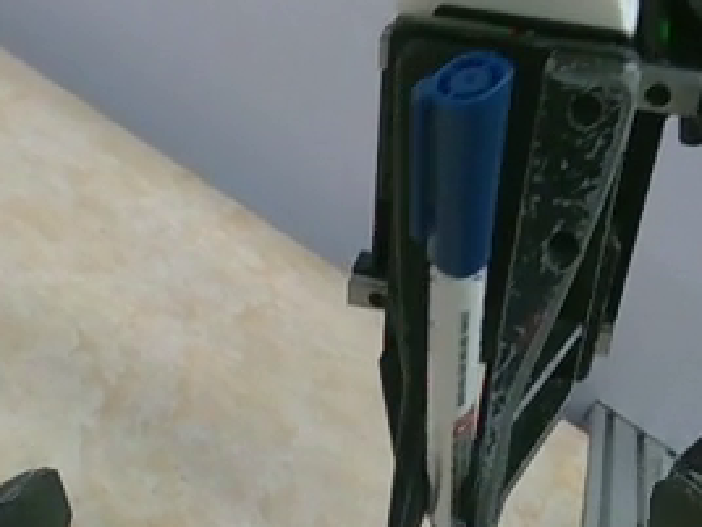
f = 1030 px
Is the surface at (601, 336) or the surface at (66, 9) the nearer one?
surface at (601, 336)
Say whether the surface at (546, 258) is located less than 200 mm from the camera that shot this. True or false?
false
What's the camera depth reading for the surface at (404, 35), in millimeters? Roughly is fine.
253
